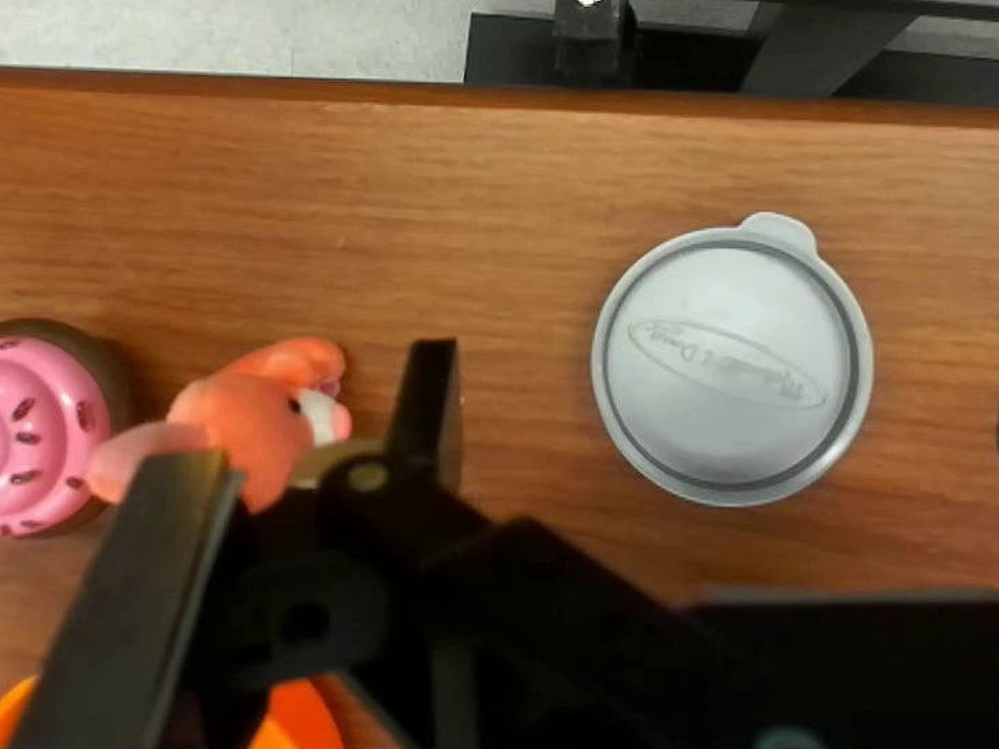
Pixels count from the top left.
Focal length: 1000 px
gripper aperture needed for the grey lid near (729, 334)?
68 mm wide.

